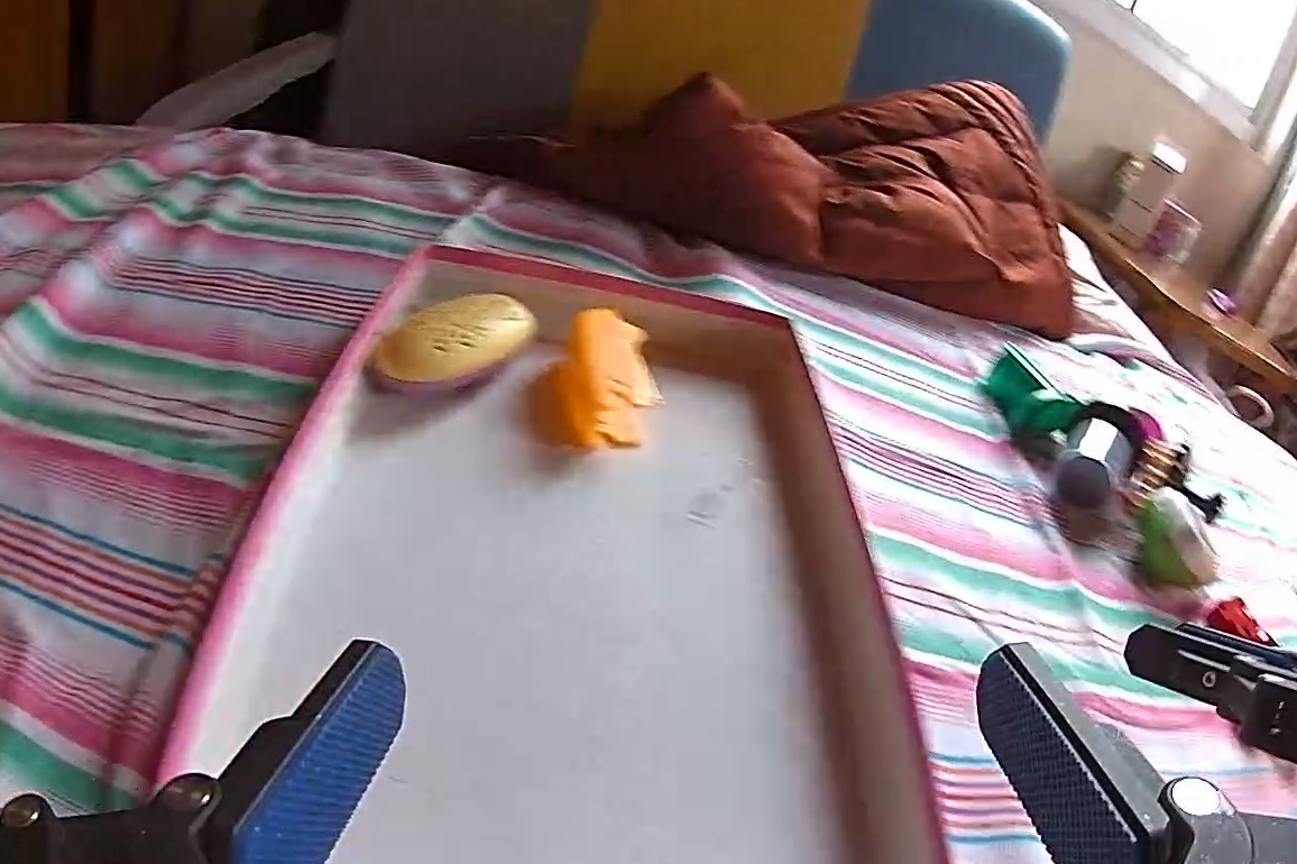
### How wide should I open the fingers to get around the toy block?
3.8 cm

